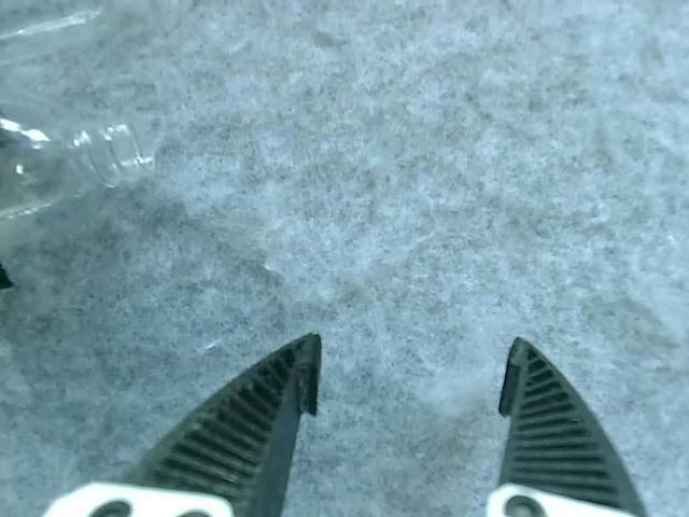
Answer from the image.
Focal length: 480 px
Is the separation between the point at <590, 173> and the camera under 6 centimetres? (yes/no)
no
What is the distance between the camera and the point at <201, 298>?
around 14.6 centimetres
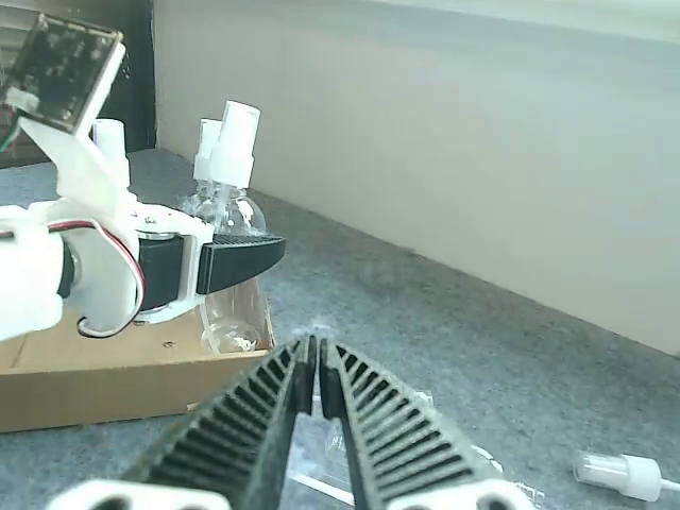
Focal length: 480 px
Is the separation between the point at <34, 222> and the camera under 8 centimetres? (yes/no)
no
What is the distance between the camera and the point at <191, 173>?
around 65.8 centimetres
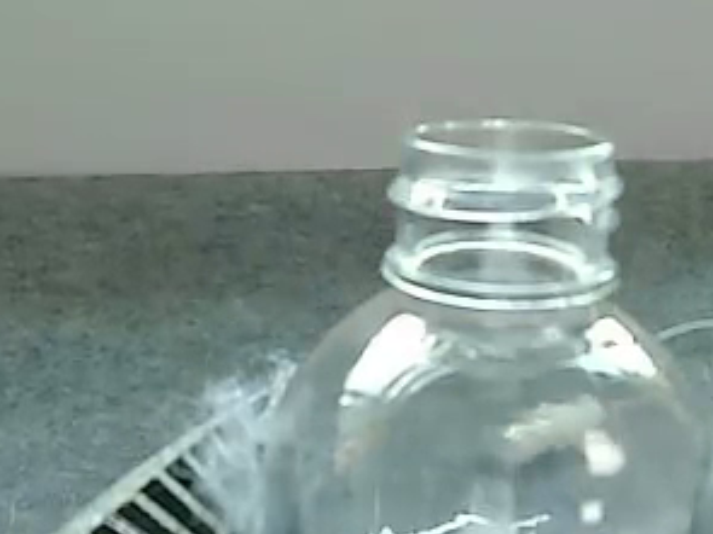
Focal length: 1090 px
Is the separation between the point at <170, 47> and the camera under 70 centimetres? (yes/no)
yes
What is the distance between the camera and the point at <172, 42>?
around 44.7 centimetres
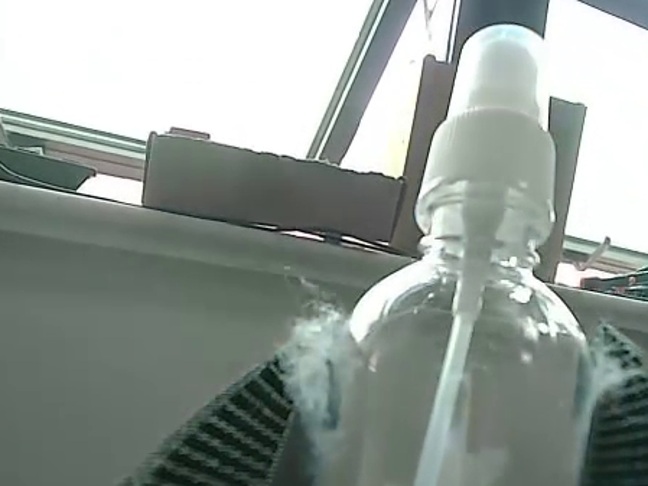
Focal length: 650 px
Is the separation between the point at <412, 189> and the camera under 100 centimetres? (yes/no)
yes
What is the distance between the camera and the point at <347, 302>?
around 49.7 centimetres
